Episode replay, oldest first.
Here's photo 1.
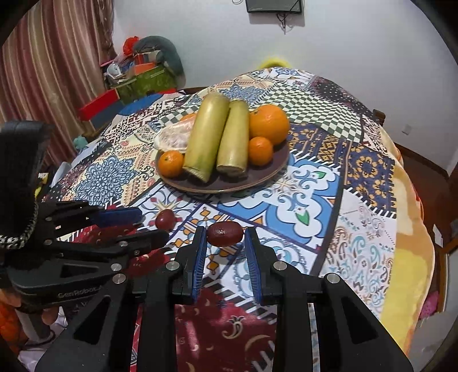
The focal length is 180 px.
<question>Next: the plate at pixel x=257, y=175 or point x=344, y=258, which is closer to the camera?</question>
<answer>point x=344, y=258</answer>
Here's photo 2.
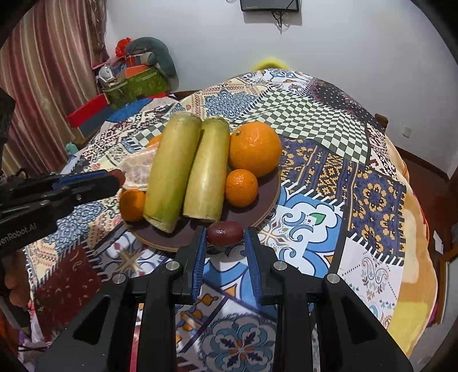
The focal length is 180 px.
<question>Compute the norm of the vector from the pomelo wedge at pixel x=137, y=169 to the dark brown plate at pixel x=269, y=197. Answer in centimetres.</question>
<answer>~14.4 centimeters</answer>
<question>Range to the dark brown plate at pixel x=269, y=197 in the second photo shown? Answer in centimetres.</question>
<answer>~17.2 centimeters</answer>
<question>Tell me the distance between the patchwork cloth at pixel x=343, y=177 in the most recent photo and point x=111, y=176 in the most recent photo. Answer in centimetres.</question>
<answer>~25.3 centimeters</answer>
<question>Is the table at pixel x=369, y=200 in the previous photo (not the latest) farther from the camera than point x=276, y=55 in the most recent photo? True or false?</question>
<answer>false</answer>
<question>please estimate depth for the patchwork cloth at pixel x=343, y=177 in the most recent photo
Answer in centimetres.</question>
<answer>~19.1 centimeters</answer>
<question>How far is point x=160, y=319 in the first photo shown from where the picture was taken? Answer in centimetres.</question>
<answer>~4.7 centimeters</answer>
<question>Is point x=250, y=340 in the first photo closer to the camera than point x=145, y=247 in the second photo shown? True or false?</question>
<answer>true</answer>
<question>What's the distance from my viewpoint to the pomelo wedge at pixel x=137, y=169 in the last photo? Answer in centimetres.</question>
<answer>~18.0 centimeters</answer>
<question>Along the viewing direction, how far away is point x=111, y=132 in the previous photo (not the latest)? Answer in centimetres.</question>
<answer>~39.4 centimeters</answer>
